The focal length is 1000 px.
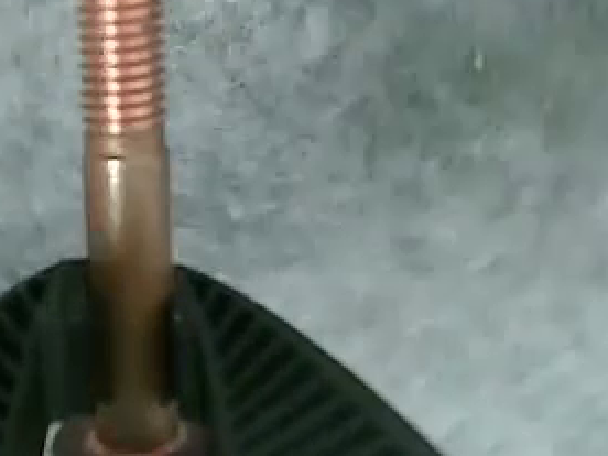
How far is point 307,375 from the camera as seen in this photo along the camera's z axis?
4.24 inches

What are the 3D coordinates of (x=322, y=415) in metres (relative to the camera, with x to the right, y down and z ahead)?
(0.002, 0.018, 0.102)

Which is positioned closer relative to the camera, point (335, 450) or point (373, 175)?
point (335, 450)

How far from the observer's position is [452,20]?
0.567 feet

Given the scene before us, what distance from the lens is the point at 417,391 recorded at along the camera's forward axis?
223 millimetres

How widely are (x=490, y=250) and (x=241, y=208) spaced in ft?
0.16

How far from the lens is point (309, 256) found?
200mm

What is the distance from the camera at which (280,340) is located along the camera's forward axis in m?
0.11

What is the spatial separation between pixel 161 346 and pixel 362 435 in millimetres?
35

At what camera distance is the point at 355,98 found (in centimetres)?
18.0

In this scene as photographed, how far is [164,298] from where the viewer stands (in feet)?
0.41

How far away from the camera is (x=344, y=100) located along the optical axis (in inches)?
7.11

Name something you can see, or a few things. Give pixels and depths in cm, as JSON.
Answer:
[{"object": "grey counter", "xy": [430, 327], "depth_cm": 21.3}, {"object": "bolt", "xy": [117, 18], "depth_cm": 11.3}]

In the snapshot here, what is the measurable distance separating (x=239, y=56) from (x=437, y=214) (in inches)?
2.00

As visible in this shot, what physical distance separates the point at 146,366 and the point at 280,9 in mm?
72

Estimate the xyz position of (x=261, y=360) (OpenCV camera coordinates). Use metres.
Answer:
(-0.005, 0.014, 0.111)

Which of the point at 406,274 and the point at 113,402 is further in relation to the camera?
the point at 406,274
